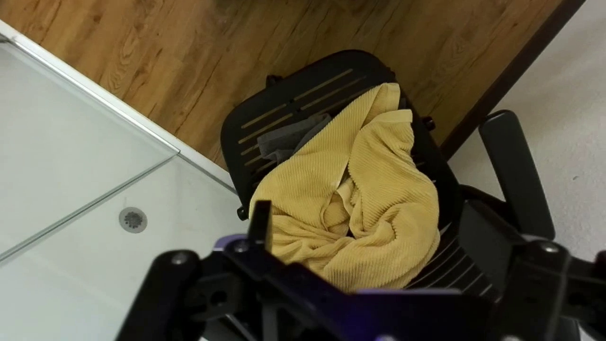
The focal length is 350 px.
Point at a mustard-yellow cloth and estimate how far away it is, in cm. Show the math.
Position in the image: (350, 185)
Endpoints: (310, 140), (421, 269)
Size in pixels = √((421 - 310)² + (269 - 140)²) = 170 px
True size ≈ 33.5 cm
Distance from the camera = focal length · true size / size in pixels = 350 · 33.5 / 170 = 69.0 cm
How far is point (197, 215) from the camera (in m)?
1.345
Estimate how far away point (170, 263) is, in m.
0.104
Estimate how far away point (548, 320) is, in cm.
7.6
